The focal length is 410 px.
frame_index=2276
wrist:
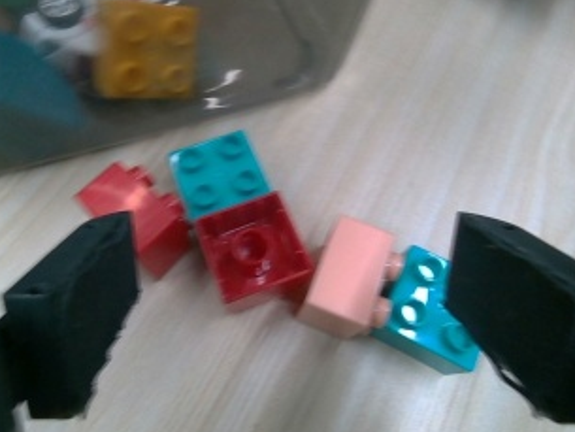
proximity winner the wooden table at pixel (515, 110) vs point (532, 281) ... point (532, 281)
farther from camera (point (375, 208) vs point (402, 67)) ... point (402, 67)
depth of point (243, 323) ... 150 mm
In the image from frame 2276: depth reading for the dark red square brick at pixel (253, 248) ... 143 mm
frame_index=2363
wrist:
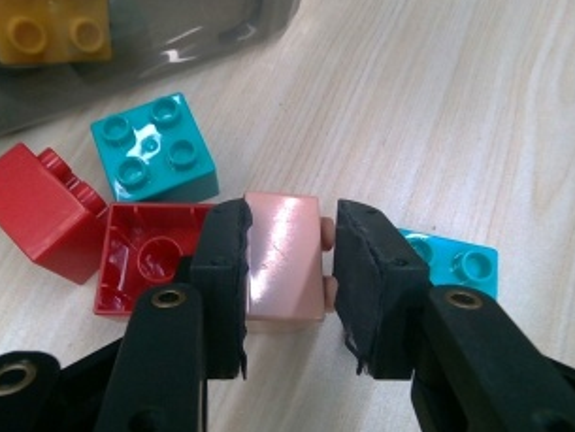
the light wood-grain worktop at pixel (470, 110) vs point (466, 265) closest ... point (466, 265)
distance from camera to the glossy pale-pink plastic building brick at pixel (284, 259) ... 97 mm
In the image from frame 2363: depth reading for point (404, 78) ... 165 mm
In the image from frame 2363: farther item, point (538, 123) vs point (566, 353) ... point (538, 123)
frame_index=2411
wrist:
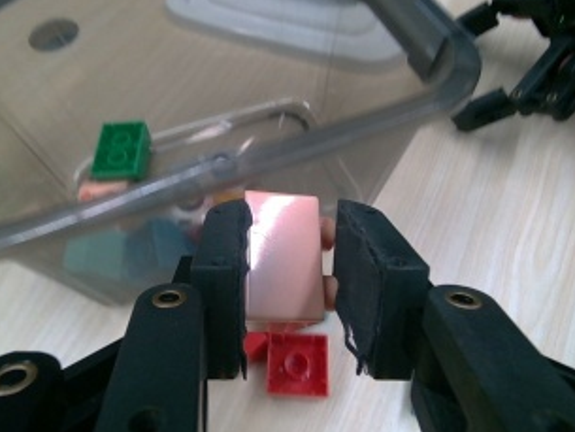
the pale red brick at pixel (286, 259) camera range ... 104 mm
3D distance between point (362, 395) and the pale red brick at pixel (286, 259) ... 160 mm
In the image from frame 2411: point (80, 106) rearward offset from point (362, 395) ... 53 mm
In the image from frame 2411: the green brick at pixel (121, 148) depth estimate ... 279 mm
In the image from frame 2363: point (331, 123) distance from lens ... 156 mm
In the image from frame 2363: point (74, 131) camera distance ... 146 mm
